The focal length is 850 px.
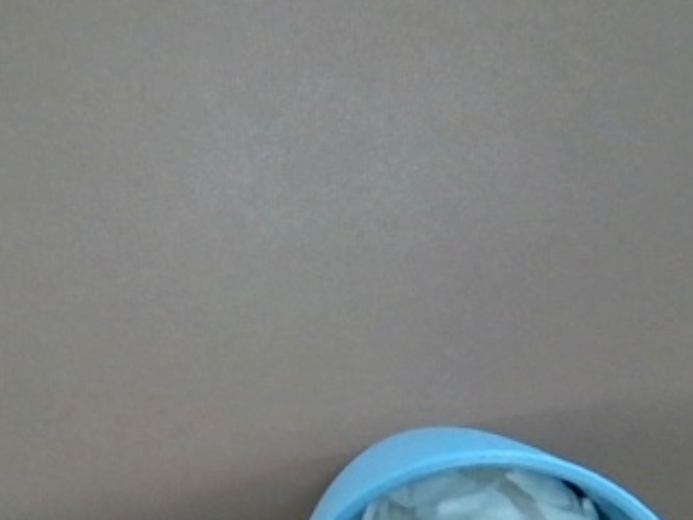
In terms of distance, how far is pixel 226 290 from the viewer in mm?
251

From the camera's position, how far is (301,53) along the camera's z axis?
0.26 meters

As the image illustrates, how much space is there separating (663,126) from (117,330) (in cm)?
17.2

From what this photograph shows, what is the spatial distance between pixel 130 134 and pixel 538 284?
0.13 meters

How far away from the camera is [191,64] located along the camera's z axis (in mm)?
255

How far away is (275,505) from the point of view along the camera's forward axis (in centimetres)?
24.8

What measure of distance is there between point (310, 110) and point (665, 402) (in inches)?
5.29

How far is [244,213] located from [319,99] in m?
0.04

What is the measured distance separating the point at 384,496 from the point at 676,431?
0.395 feet

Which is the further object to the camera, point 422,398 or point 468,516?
point 422,398

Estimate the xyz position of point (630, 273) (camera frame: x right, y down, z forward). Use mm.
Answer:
(82, 4, 254)

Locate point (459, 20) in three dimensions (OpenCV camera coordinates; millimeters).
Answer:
(33, -70, 258)

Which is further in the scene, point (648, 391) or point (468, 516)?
point (648, 391)

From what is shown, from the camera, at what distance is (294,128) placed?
0.26 m

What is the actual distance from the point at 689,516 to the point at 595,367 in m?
0.05

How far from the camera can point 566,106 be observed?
0.842ft

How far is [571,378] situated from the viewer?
9.92 inches

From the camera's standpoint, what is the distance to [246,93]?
25.5 cm

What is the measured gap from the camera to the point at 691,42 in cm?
25.8

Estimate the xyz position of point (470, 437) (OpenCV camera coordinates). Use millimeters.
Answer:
(29, 43, 204)
